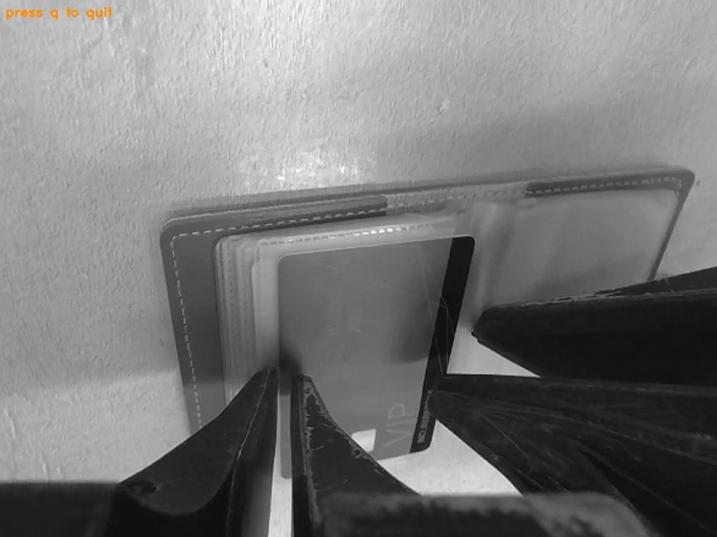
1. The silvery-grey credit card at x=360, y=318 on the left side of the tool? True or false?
false
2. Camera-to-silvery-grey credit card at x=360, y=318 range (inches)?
5.9 inches
